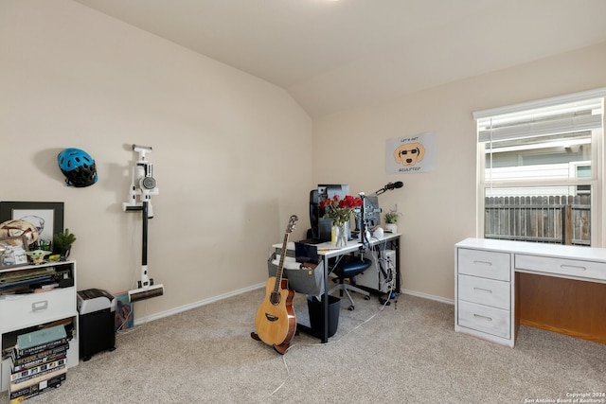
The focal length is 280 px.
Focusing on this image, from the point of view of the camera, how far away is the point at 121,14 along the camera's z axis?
2443 millimetres

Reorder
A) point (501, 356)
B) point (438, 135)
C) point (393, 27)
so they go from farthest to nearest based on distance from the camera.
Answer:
point (438, 135) > point (393, 27) > point (501, 356)

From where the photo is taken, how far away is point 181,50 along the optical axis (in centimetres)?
293

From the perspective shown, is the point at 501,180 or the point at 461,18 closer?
the point at 461,18

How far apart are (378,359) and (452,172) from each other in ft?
6.92

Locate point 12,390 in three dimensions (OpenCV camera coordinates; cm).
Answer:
(-166, 107, 160)

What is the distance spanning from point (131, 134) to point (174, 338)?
187cm

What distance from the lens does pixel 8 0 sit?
205 centimetres

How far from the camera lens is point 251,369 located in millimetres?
1940

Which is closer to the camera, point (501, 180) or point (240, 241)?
point (501, 180)

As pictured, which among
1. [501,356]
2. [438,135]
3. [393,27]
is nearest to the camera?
[501,356]

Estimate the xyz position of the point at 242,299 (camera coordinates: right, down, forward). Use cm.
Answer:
(-70, 114, 327)

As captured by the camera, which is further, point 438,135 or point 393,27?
point 438,135

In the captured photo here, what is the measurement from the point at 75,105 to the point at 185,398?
238 centimetres

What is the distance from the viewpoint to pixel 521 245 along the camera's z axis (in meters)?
2.45

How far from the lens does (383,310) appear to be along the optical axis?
293cm

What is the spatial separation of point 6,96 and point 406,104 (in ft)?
12.2

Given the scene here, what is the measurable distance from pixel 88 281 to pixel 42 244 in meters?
0.48

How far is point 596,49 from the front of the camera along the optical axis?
235cm

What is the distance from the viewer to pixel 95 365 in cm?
198

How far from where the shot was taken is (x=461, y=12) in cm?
235

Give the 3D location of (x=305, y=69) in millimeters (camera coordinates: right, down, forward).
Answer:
(29, -1614, 3420)

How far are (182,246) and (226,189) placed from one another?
0.81 m
